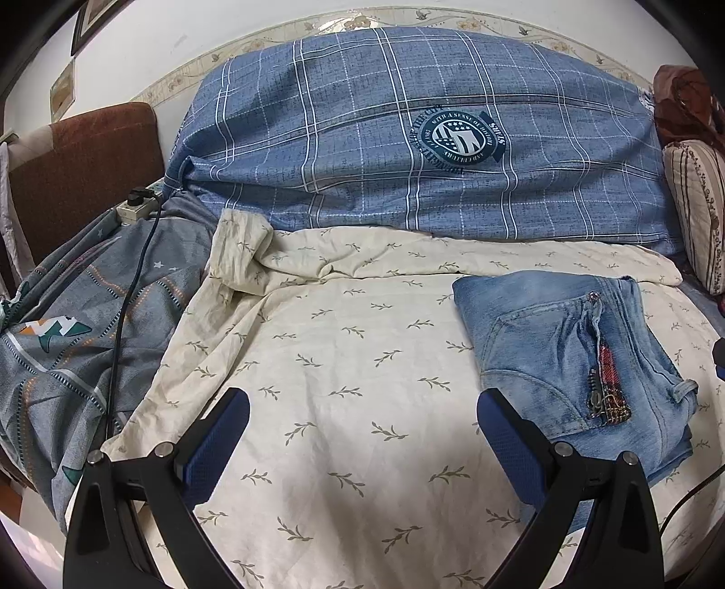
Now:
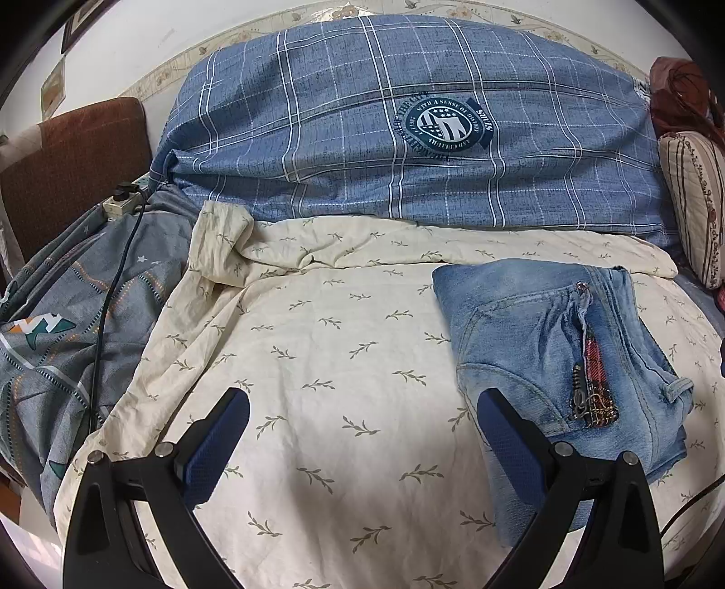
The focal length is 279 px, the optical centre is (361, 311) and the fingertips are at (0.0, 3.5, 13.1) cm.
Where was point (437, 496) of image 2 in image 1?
[464, 496]
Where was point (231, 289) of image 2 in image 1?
[251, 297]
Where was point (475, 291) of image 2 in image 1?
[496, 301]
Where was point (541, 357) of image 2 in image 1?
[560, 362]
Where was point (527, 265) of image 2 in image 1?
[543, 277]
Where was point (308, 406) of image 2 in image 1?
[337, 412]
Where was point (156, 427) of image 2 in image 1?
[177, 433]
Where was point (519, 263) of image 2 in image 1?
[537, 275]
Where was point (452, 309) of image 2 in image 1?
[475, 319]
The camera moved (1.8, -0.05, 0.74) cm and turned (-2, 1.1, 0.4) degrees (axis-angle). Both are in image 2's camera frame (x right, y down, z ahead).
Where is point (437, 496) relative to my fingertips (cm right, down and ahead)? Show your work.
Match in image 1: (464, 496)
Lens distortion: too large to triangulate
Depth by eye: about 13.9 cm
Right of the camera: about 4.6 cm
Down from the camera: about 11.4 cm
Offset = (right, down, depth) - fingertips = (4.6, 11.4, 13.9) - (0.0, 3.5, 13.1) = (4.6, 7.9, 0.8) cm
Between the fingers? no
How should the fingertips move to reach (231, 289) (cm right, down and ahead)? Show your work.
Match in image 1: (251, 297)
Lens distortion: too large to triangulate
Depth by eye: about 32.9 cm
Right of the camera: about -16.6 cm
Down from the camera: about -2.8 cm
Offset = (right, down, depth) - fingertips = (-16.6, -2.8, 32.9) - (0.0, 3.5, 13.1) = (-16.6, -6.3, 19.8) cm
Between the fingers? no
